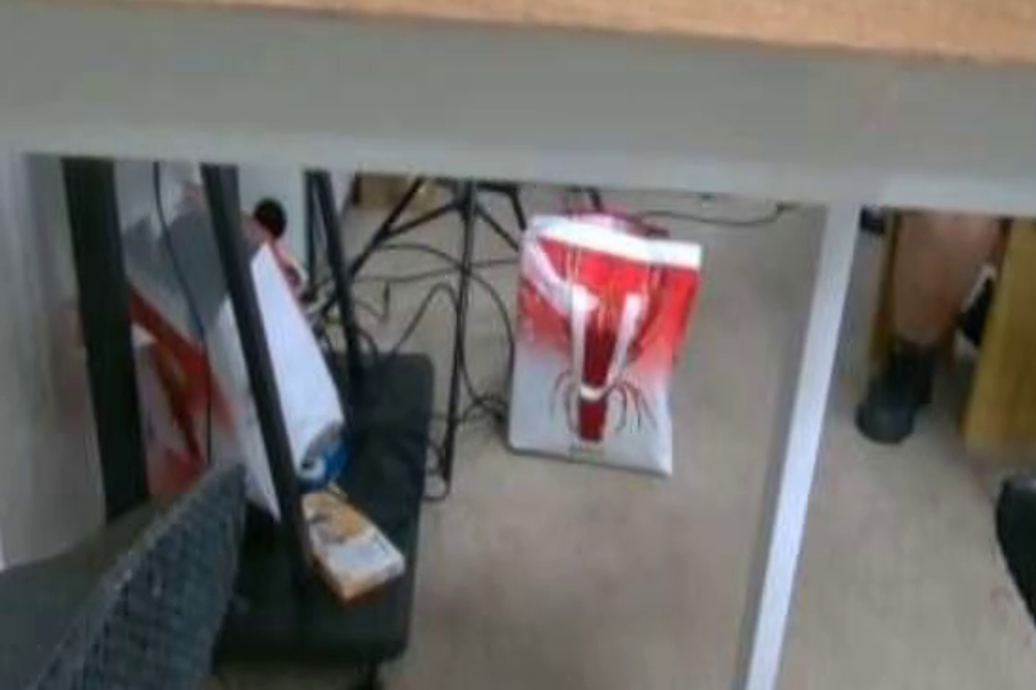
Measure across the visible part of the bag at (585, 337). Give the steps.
Actual size ≈ 26.8 cm
Edges: (518, 328), (678, 350)
Size in the image = √((678 − 518)² + (350 − 328)²) = 162 px
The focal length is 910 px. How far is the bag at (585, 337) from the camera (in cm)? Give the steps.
Depth = focal length × actual size / size in the image = 910 × 26.8 / 162 = 150.5 cm
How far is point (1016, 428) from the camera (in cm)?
179.3
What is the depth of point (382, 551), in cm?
118.2
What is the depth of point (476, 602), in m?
1.28
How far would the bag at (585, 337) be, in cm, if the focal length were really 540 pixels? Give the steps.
Depth = focal length × actual size / size in the image = 540 × 26.8 / 162 = 89.3 cm
